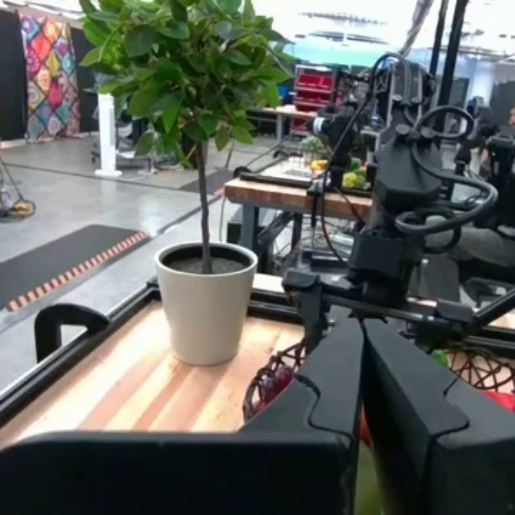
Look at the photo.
In the wrist camera frame, the gripper points at the potted plant seen at 190,57 by going up.
Ignoring sideways offset, the potted plant seen at 190,57 is ahead of the fingertips along the approach axis by 39.7 centimeters.
The TCP must translate sideways to align with the potted plant seen at 190,57, by 14.5 centimeters to the left.
